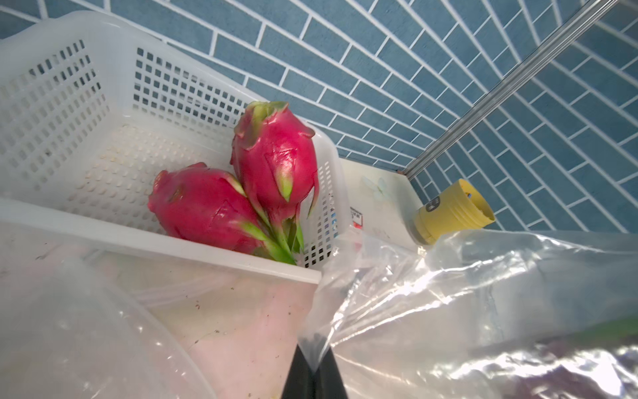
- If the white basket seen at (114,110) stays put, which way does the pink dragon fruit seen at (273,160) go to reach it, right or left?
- Left
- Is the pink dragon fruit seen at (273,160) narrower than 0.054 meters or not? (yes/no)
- No
